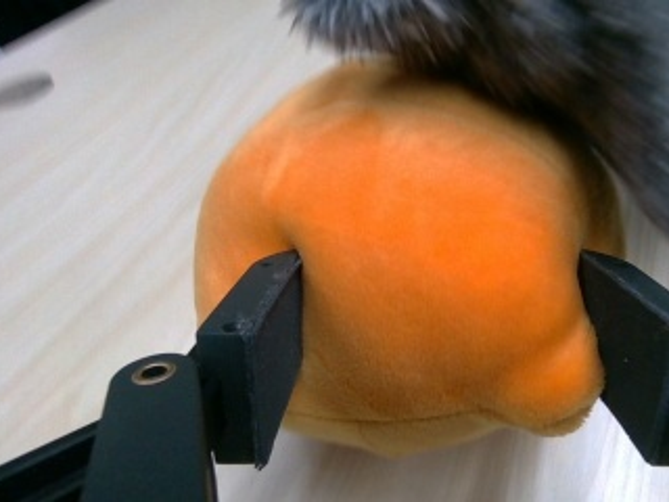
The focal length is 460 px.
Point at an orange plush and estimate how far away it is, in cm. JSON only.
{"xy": [435, 203], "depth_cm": 8.1}
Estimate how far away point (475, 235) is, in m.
0.079
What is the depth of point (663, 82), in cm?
9.1
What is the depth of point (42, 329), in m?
0.207
